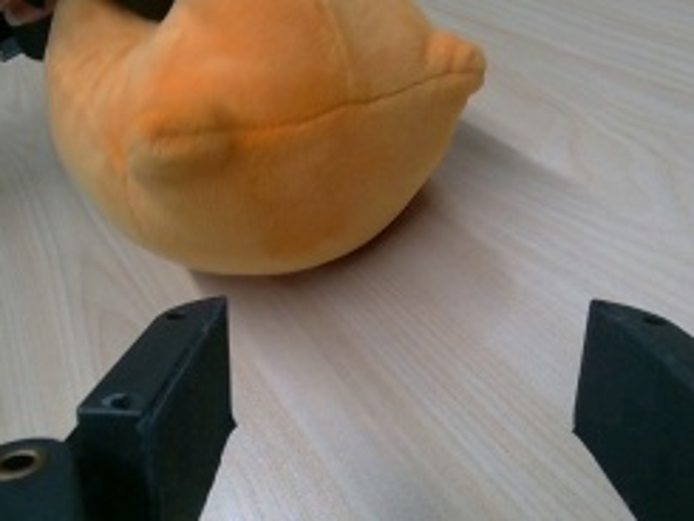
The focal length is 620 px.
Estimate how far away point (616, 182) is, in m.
0.205
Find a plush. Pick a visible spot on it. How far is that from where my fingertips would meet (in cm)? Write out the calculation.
Where the fingertips would meet: at (393, 330), depth ~ 11.2 cm
Plush: at (256, 117), depth ~ 15.2 cm
Ahead = object depth - fingertip depth = 15.2 - 11.2 = 4.0 cm
Right of the fingertips ~ -3.1 cm
Down from the fingertips ~ -5.0 cm
Straight-line distance = sqrt(ahead**2 + right**2 + down**2) = sqrt(4.0**2 + (-3.1)**2 + (-5.0)**2) = 7.1 cm
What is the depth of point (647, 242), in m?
0.186
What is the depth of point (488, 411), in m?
0.166
